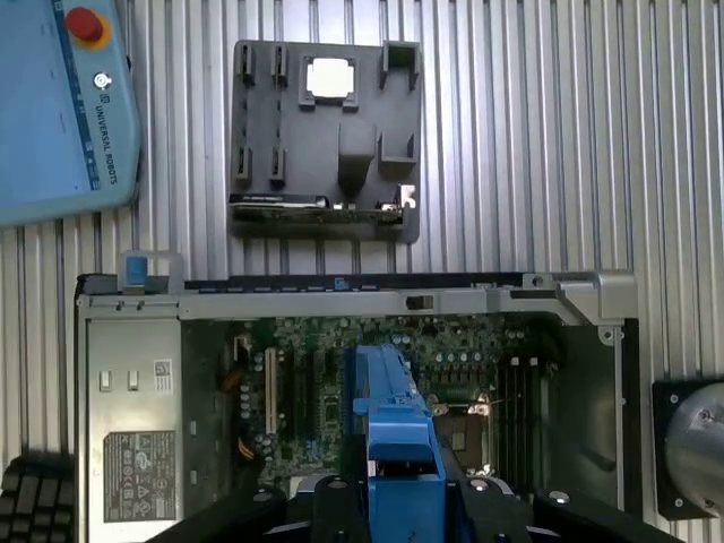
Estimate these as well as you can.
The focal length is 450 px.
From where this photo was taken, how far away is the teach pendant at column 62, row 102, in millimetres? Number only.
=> 446
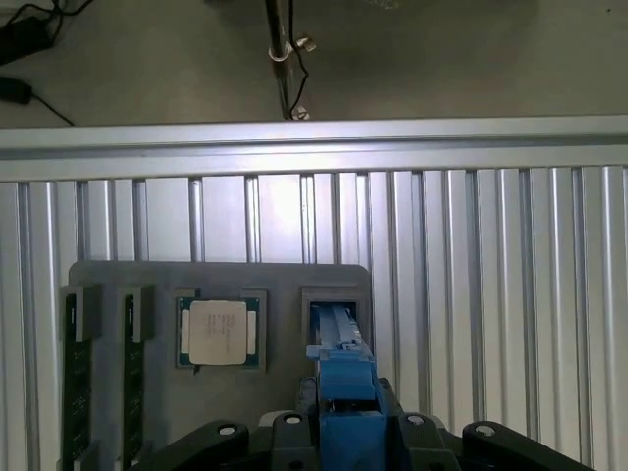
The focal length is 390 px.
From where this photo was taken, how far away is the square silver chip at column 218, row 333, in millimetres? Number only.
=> 250
